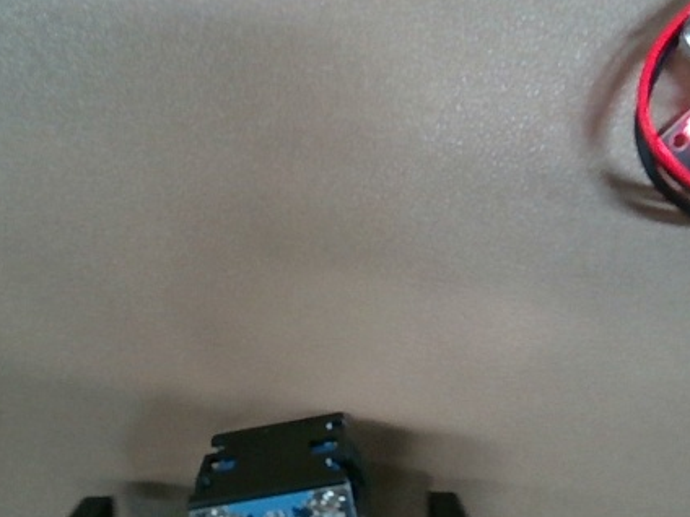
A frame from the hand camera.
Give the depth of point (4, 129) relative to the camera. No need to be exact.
The estimated depth of point (4, 129) from the camera is 13 centimeters.
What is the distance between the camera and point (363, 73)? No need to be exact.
Seen from the camera, point (363, 73) lies at a depth of 13 centimeters.
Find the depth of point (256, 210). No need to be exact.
Along the camera's viewing axis, point (256, 210) is 13 centimeters out.
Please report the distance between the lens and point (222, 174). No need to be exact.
The depth of point (222, 174) is 13 centimeters.
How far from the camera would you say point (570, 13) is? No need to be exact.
Point (570, 13) lies at roughly 13 centimeters from the camera.
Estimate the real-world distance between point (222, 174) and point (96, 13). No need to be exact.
The distance of point (222, 174) from point (96, 13) is about 4 centimeters.
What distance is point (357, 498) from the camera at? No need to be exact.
From the viewpoint of this photo, point (357, 498) is 13 centimeters away.
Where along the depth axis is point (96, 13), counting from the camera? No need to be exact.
The camera is separated from point (96, 13) by 12 centimeters.
